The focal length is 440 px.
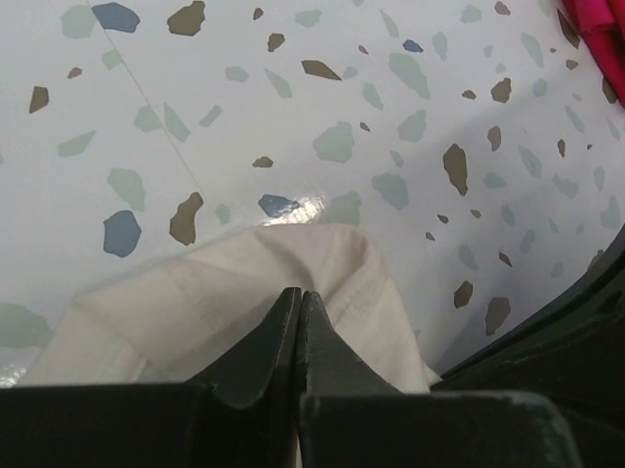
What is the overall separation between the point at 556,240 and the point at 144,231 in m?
0.20

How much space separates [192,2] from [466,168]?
14.1 cm

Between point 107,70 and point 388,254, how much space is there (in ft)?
0.42

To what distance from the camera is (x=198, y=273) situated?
0.15 m

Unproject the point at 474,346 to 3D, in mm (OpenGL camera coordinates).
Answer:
(72, -50, -190)

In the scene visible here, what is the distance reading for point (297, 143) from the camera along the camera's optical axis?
0.18 metres

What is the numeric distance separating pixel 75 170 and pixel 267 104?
0.245ft

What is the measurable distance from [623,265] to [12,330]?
0.19 metres

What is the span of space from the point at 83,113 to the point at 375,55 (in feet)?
0.41

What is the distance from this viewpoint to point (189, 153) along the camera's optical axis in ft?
0.53

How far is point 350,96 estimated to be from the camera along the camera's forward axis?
0.19 meters

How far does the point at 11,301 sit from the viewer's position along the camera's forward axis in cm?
13.4

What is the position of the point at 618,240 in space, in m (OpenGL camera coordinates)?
(0.107, -0.002, -0.147)

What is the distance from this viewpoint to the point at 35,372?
0.435 feet

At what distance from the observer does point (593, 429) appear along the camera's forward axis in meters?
0.13

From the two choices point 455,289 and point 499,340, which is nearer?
point 499,340

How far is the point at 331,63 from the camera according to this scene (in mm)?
190

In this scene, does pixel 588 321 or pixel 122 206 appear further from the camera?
pixel 122 206

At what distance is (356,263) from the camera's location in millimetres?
166

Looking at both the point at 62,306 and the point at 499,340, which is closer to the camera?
the point at 62,306

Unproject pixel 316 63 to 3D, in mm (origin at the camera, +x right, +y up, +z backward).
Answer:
(2, 74, -188)

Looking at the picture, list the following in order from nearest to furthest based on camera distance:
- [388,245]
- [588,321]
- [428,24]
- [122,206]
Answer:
1. [588,321]
2. [122,206]
3. [388,245]
4. [428,24]

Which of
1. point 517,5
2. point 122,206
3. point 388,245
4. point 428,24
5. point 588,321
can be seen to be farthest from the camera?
point 517,5
